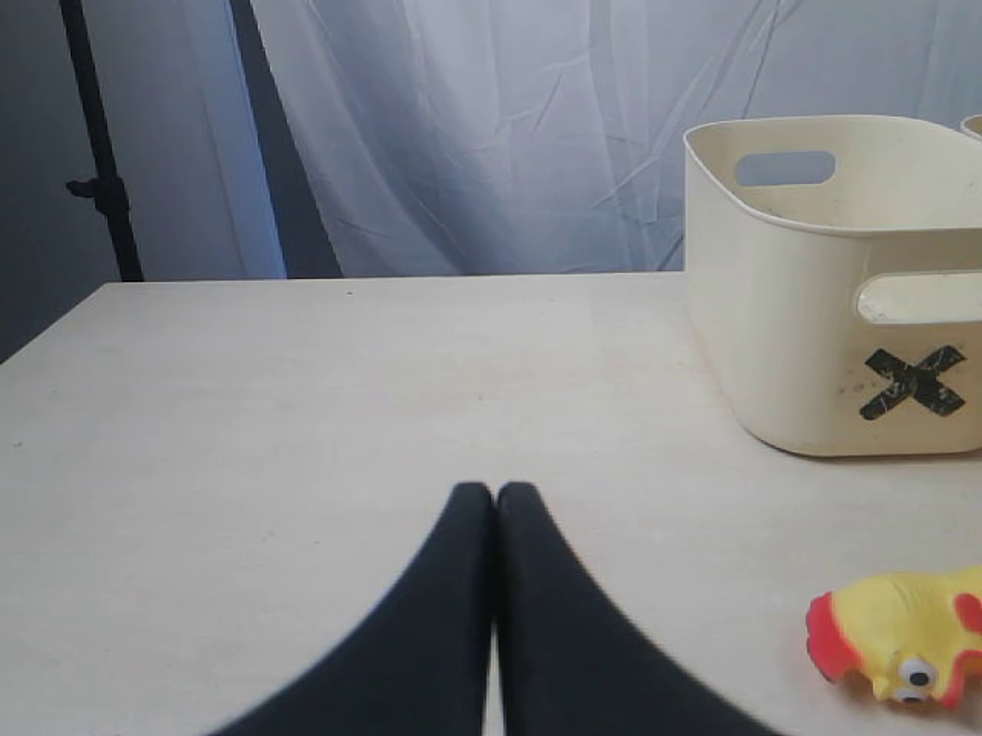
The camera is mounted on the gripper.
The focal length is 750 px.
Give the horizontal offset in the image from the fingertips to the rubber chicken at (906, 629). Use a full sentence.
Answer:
The left-right offset of the rubber chicken at (906, 629) with respect to the end effector is 15.7 cm right.
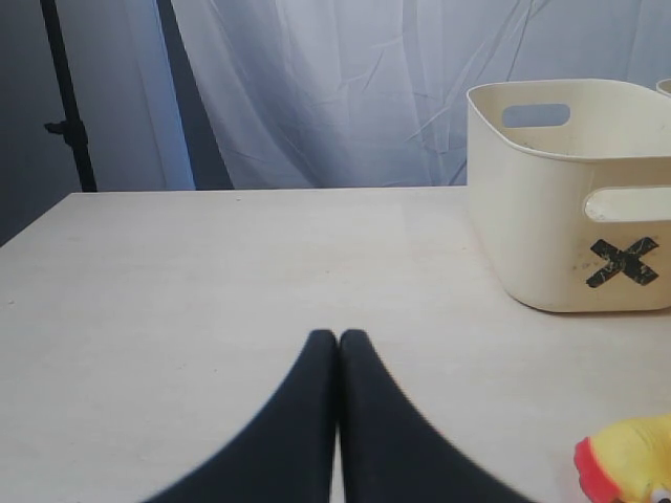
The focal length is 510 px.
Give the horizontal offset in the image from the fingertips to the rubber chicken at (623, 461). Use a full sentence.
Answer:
The left-right offset of the rubber chicken at (623, 461) with respect to the end effector is 15.3 cm right.
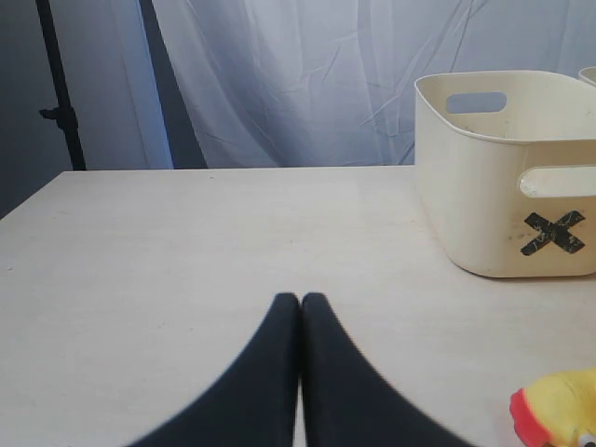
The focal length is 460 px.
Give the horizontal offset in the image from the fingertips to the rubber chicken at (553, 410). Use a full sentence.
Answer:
The left-right offset of the rubber chicken at (553, 410) with respect to the end effector is 15.3 cm right.
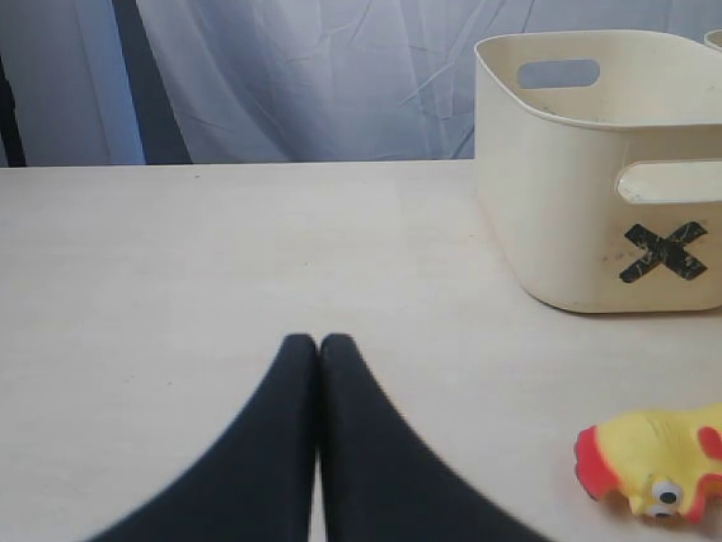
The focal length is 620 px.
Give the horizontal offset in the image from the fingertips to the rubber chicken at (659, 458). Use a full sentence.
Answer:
The left-right offset of the rubber chicken at (659, 458) with respect to the end effector is 15.7 cm right.
